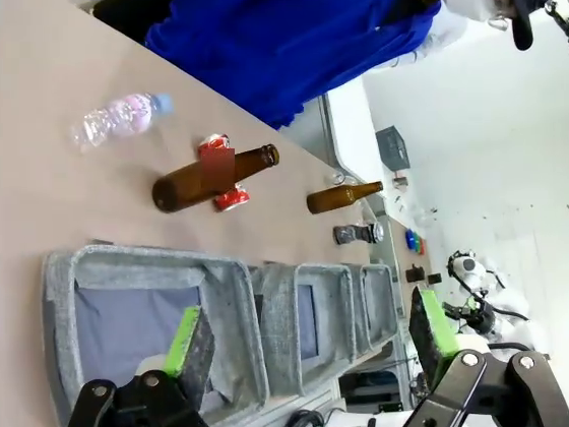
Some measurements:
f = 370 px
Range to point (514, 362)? Somewhere near 0.09 metres.
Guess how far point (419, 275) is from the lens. 2.13 metres from the camera.
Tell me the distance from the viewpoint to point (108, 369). Its depth is about 0.36 metres.
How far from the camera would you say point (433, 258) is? It's 3.22 metres away.
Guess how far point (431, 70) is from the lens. 2.19 metres from the camera.
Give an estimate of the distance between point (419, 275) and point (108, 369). My estimate is 2.06 metres.
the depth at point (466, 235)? It's 3.27 metres away.
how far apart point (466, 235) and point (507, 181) roughly 0.66 metres
